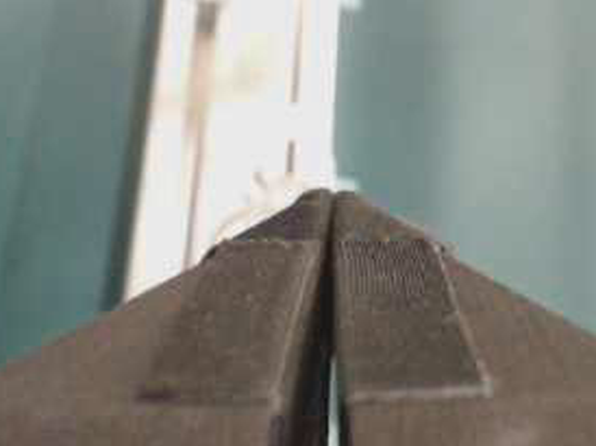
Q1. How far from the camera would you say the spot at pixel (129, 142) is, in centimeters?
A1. It's about 47.9 cm away.

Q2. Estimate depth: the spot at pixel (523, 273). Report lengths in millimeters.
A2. 459 mm, roughly.

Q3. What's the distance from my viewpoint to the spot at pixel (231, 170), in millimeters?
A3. 448 mm or so.

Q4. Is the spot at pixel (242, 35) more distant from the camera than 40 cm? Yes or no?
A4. yes

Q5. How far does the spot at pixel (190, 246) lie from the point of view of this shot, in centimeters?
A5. 43.1 cm or so.

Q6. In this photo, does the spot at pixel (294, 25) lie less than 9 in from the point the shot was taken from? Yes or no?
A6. no

